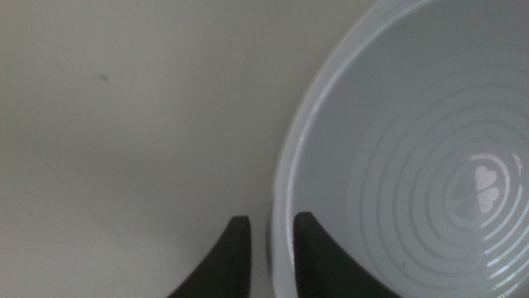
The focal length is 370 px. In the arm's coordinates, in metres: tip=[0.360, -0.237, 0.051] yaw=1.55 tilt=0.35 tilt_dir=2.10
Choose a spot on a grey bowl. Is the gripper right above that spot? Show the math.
Grey bowl: pixel (413, 165)
Where the gripper would land: (259, 224)
Error right in the image ≈ 0.070 m
Error up in the image ≈ 0.014 m
Image right, in the arm's axes = (cos(yaw), sin(yaw)) = (cos(1.55), sin(1.55)) = (0.021, 1.000)
Image up, in the arm's axes = (-sin(yaw), cos(yaw)) = (-1.000, 0.021)
Move = error right × image right + error up × image up = 0.070 × (0.021, 1.000) + 0.014 × (-1.000, 0.021) = (-0.013, 0.070) m
New position = tip + move = (0.360, -0.237) + (-0.013, 0.070) = (0.347, -0.167) m
Distance to move = √((-0.013)² + 0.070²) = 0.071 m
Lined up (within 0.02 m)? 0.071 ≥ 0.02, so no
